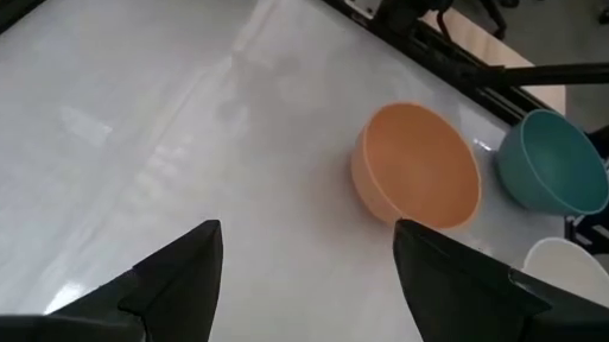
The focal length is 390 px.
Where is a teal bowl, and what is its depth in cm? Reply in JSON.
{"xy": [550, 166], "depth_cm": 54.9}
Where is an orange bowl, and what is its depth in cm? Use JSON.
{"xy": [416, 175], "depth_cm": 46.0}
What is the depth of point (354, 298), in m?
0.391
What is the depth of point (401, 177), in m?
0.460
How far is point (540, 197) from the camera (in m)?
0.475
